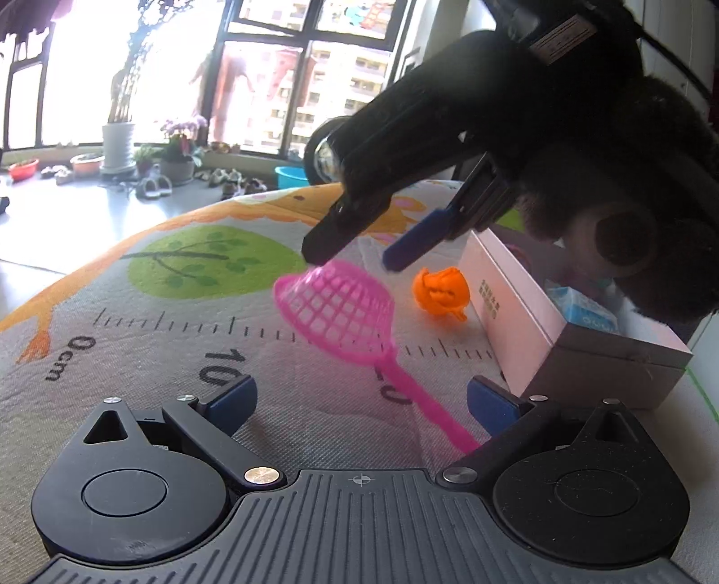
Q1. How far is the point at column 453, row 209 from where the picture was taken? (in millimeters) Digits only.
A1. 191

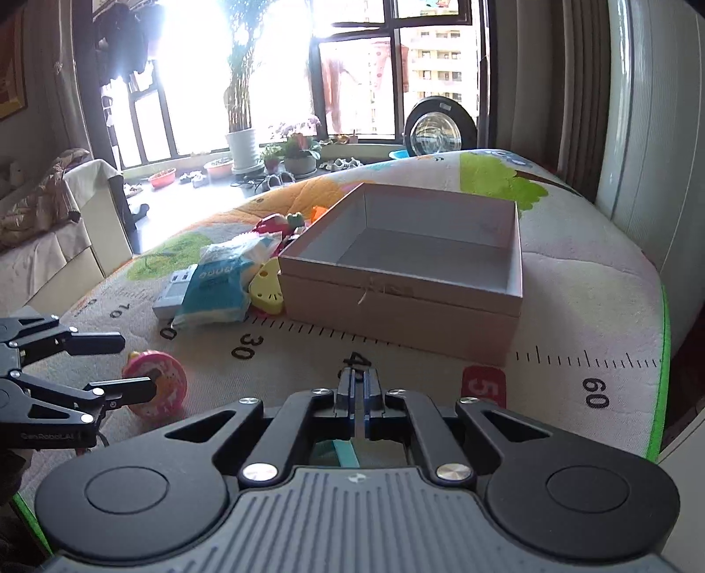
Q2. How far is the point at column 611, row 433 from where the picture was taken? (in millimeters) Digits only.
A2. 170

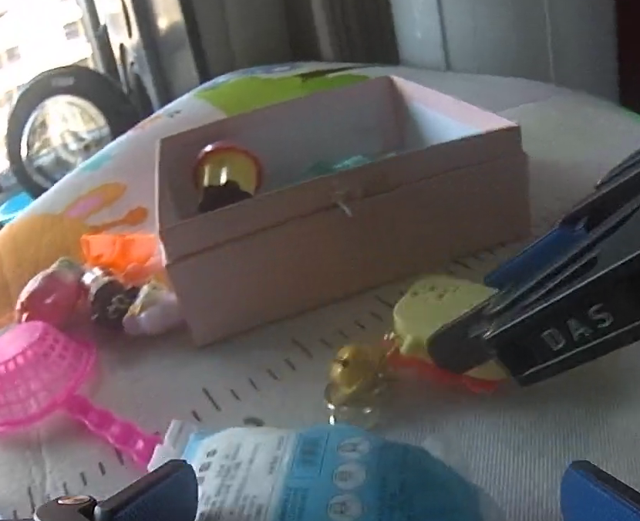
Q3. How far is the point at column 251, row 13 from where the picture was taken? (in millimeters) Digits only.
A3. 854

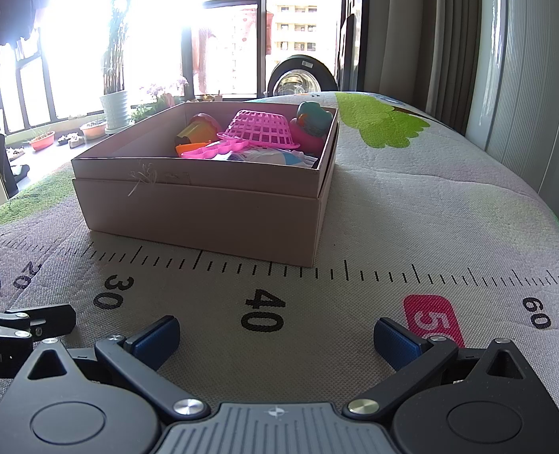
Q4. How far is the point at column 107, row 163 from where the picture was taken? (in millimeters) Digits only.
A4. 179

